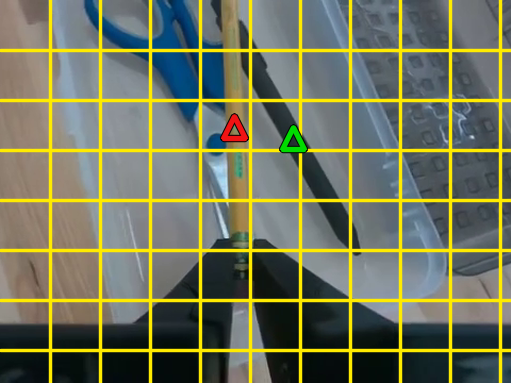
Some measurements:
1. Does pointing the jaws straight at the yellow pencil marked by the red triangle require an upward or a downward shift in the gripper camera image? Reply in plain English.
Up, in its own frame.
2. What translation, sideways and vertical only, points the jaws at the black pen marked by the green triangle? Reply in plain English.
Shift 3.0 cm to the right and 2.2 cm up.
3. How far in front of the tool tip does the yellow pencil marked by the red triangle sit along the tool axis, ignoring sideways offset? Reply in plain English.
Something like 2.7 cm.
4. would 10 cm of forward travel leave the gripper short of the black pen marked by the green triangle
No.
